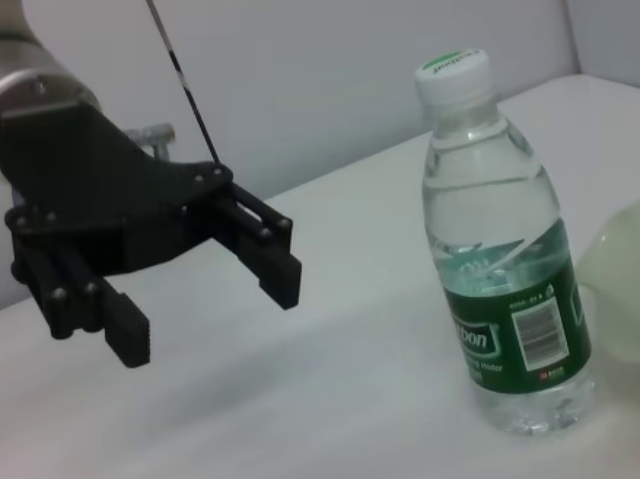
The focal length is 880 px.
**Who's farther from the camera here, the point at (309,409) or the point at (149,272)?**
the point at (149,272)

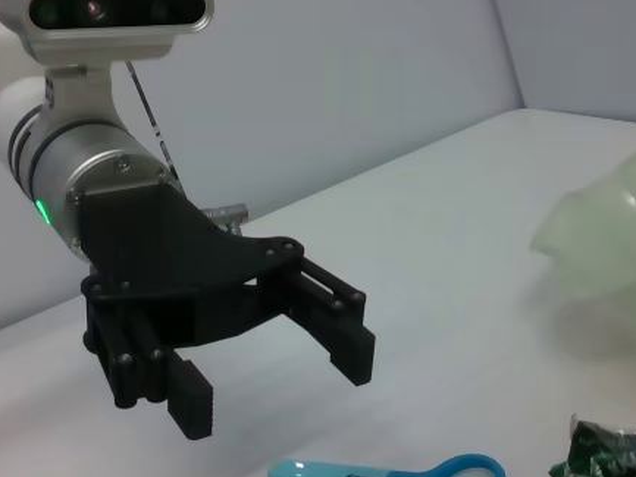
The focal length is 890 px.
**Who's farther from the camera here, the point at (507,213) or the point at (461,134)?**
the point at (461,134)

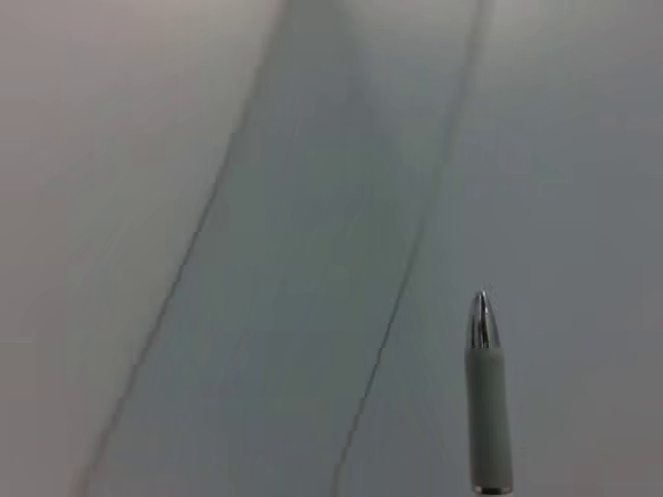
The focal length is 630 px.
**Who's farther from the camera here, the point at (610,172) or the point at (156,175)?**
the point at (156,175)

